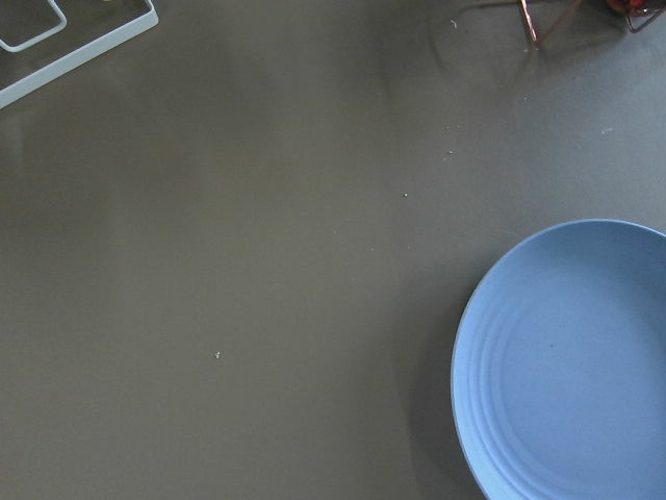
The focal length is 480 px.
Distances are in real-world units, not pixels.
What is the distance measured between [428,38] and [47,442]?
38.8cm

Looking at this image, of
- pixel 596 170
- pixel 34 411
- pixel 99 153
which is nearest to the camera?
pixel 34 411

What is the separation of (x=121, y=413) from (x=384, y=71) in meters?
0.302

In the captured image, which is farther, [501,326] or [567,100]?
[567,100]

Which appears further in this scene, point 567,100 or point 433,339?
point 567,100

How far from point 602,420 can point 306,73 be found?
0.326 meters

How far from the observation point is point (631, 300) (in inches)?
13.84

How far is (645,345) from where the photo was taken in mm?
349

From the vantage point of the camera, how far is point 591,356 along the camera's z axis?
34.5 cm

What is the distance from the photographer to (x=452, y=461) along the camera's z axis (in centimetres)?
32.6

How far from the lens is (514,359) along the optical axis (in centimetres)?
33.7

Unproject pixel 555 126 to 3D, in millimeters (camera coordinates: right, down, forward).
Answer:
(173, -97, 375)

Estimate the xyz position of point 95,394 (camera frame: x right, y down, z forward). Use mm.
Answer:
(-152, 91, 309)

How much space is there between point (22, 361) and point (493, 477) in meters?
0.311

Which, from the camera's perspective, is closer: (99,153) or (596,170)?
(99,153)

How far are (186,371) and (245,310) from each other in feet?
0.176

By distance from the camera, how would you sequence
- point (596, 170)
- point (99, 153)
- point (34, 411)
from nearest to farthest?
1. point (34, 411)
2. point (99, 153)
3. point (596, 170)

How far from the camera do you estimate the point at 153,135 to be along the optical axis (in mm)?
340

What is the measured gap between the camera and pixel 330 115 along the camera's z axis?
1.170 feet

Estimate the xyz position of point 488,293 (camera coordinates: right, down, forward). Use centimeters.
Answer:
(10.6, 2.8, 32.8)

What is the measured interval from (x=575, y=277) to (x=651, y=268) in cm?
5.5

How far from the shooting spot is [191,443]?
0.310m

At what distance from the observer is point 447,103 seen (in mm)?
368
